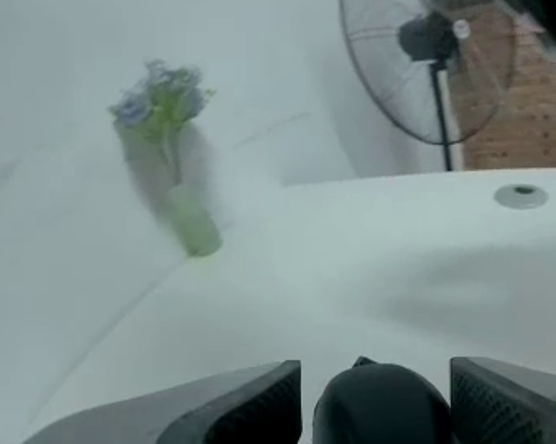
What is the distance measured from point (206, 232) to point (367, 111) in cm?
79.6

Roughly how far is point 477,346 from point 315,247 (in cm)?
22.5

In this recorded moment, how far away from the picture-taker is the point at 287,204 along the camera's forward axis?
19.72 inches

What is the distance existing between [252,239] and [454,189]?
0.326 meters

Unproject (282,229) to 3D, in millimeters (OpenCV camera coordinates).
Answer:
(6, 12, 412)

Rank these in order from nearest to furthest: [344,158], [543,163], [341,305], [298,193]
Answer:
[341,305] < [298,193] < [344,158] < [543,163]

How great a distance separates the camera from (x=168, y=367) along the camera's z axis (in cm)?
25.3

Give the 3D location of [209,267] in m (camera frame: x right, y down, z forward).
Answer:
(-0.110, 0.070, 0.412)

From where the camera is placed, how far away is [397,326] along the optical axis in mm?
164

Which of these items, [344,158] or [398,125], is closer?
[398,125]

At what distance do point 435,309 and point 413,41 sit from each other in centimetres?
95.2

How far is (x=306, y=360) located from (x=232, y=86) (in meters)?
0.564

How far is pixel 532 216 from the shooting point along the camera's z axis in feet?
0.559

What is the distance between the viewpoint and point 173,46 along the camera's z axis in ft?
1.511

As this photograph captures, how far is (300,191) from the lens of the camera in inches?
21.31

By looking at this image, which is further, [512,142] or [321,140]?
[512,142]

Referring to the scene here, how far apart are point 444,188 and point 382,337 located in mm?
251

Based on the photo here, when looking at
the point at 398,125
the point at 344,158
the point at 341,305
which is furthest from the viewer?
the point at 344,158

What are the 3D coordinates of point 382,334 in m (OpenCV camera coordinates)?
(0.075, 0.087, 0.165)

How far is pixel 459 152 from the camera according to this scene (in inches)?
55.51

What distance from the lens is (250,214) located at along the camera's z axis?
53.9cm

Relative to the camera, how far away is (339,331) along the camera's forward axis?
0.622 ft

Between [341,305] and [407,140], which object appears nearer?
[341,305]
